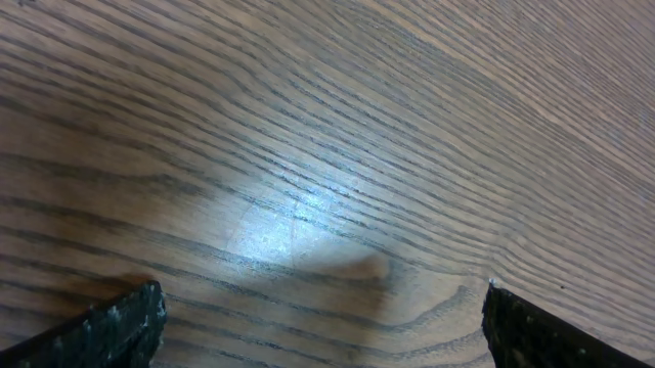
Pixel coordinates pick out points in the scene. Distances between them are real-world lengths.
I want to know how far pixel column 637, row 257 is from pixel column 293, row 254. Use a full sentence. The Euclidean distance from pixel column 637, row 257 to pixel column 293, row 254 measures 0.20 meters.
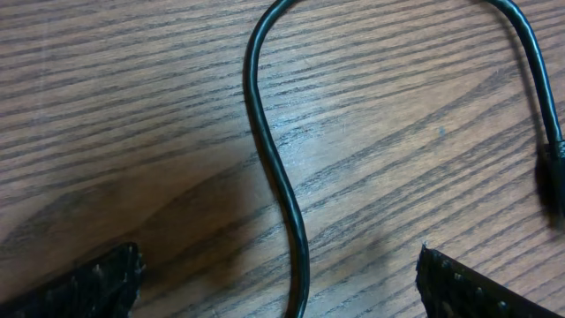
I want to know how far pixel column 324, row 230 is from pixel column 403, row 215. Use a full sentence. The Euclidean distance from pixel column 324, row 230 to pixel column 403, row 215 measures 0.03 meters.
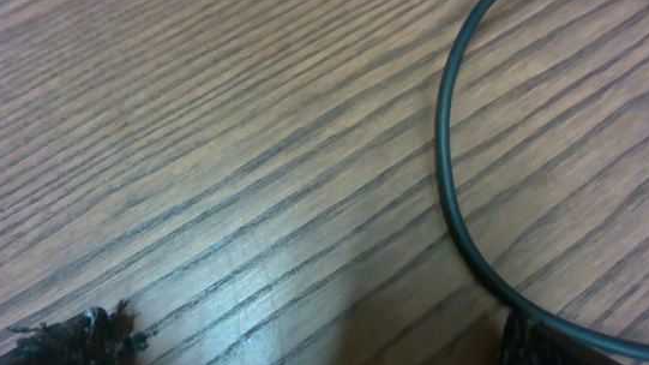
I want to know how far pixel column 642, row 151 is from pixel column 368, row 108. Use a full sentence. The Euclidean distance from pixel column 642, row 151 to pixel column 368, row 108 measures 0.08 meters.
